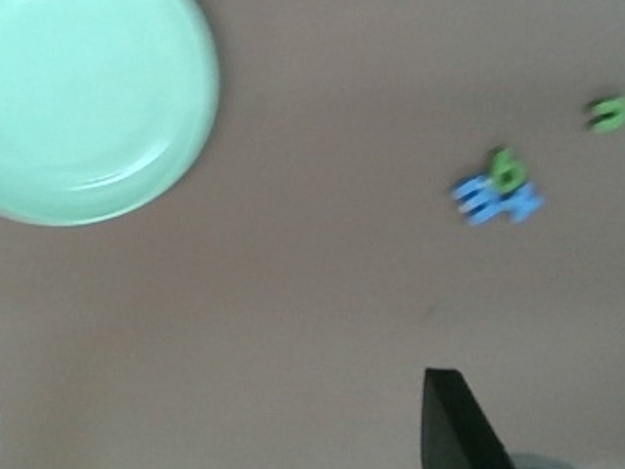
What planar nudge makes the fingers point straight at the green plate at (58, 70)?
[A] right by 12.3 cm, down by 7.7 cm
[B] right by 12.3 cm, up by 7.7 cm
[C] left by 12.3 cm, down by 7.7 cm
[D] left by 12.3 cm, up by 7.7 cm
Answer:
D
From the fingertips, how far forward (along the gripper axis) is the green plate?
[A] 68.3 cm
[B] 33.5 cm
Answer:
B
